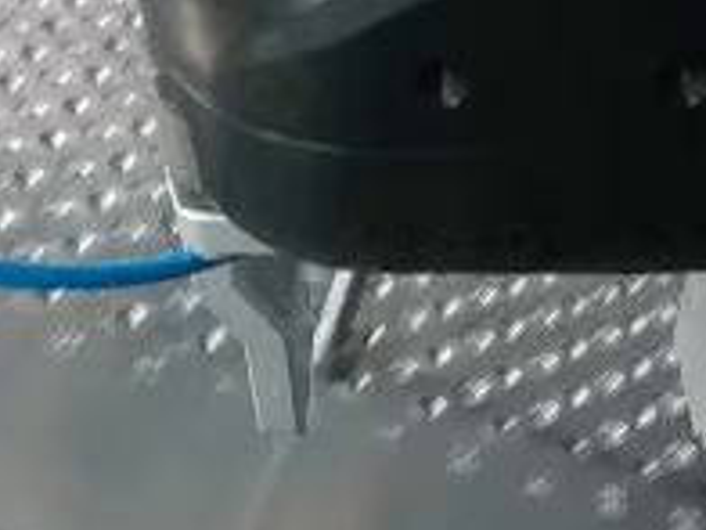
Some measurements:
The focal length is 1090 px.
What's the depth of the point at (426, 420) in this frame? (Unit: centimeters) Roughly is fine. Return JSON. Answer: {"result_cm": 28}
Is the point at (261, 459) set back farther from the camera than the point at (675, 423)? Return JSON. Answer: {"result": false}
delta depth the point at (27, 88) vs the point at (199, 394)? (Unit: centimeters) Roughly is fine. Return JSON. Answer: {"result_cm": 8}
